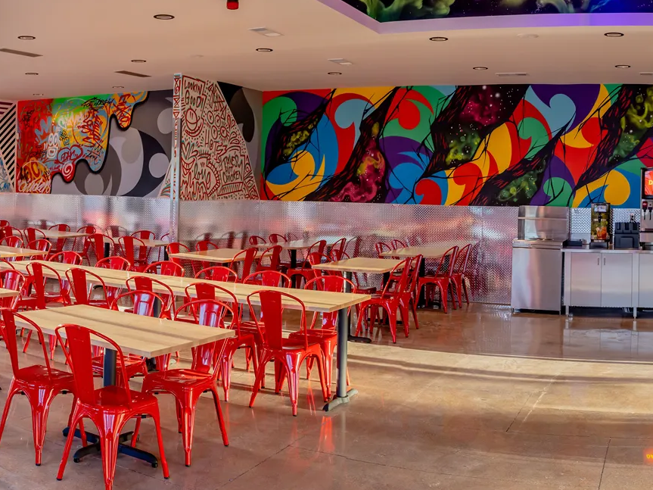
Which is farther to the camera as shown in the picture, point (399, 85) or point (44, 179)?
point (44, 179)

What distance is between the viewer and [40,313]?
476 centimetres

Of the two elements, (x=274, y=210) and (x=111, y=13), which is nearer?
(x=111, y=13)

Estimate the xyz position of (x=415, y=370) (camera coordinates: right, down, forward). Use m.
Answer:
(0.75, 1.07, 6.90)

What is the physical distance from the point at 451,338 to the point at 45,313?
4795 mm

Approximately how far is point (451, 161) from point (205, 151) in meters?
3.56

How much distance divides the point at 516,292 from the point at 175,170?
485 centimetres

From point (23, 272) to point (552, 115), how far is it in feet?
24.7

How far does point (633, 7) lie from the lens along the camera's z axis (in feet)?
25.7

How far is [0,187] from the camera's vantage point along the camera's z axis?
48.4 ft

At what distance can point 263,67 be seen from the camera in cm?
1027

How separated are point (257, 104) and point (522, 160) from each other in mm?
4143

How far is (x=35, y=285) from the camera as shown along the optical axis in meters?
6.50

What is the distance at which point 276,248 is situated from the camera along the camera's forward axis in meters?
10.2

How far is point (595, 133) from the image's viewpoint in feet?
36.7

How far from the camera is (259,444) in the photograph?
15.6 feet

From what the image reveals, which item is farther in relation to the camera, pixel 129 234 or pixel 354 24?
pixel 129 234

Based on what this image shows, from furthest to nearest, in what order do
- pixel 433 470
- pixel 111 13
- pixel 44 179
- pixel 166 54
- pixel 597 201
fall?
pixel 44 179, pixel 597 201, pixel 166 54, pixel 111 13, pixel 433 470

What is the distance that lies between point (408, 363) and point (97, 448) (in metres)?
3.42

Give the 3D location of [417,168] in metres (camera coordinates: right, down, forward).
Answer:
(1.33, -1.13, 11.96)

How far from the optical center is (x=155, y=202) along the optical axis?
39.3 feet

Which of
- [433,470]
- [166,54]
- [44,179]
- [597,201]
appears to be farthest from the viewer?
[44,179]

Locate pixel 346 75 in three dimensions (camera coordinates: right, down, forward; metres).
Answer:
(0.26, -2.28, 10.83)
